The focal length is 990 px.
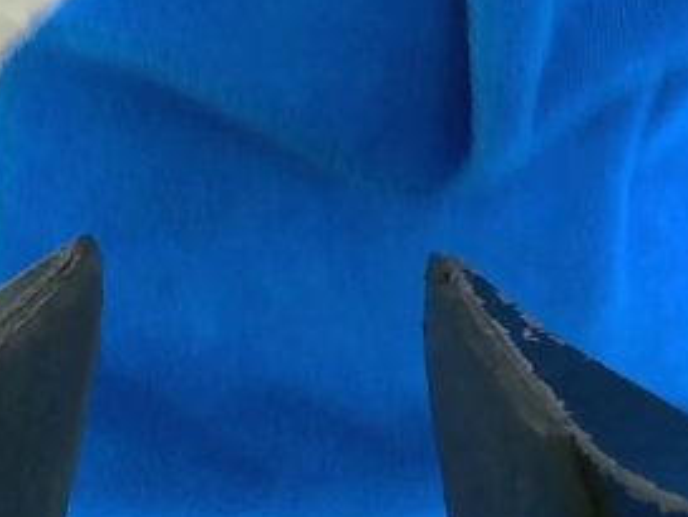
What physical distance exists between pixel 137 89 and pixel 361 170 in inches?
2.04

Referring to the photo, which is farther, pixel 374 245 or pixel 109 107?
pixel 374 245

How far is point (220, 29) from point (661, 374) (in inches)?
6.18

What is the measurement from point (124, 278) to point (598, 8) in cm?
11.8

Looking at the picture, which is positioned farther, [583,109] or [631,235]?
[631,235]

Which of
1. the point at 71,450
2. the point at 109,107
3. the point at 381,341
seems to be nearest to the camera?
the point at 71,450

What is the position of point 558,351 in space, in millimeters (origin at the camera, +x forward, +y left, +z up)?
(105, -22, -9)

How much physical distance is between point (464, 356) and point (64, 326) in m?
0.05

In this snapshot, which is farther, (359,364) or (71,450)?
(359,364)

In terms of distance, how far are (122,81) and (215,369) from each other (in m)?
0.07

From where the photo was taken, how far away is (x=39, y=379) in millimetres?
118

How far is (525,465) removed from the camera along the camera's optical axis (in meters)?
0.09

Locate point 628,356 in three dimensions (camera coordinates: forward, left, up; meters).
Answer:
(0.265, -0.074, -0.025)

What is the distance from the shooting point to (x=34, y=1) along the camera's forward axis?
18.0 cm

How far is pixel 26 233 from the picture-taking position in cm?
19.8

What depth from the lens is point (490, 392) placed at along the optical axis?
3.99 inches

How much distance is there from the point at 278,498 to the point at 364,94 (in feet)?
0.34

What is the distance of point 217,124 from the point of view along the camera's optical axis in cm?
19.8

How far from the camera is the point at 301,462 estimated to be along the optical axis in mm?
246

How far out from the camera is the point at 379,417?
247mm

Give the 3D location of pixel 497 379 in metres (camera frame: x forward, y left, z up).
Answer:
(0.098, -0.015, -0.011)

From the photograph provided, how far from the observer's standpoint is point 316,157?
0.21 m

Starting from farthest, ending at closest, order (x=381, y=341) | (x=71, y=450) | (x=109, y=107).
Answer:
(x=381, y=341), (x=109, y=107), (x=71, y=450)
